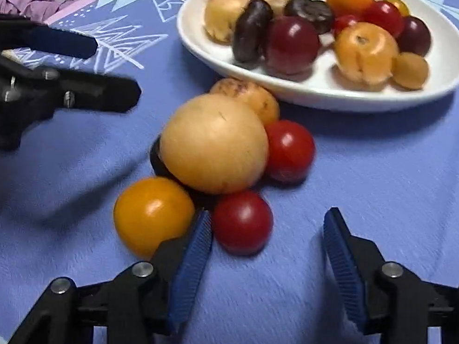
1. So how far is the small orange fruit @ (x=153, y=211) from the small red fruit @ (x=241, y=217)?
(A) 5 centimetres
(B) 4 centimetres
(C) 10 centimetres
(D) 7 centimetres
B
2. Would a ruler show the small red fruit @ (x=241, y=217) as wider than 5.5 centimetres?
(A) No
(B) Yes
A
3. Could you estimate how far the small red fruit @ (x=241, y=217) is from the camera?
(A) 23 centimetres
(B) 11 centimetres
B
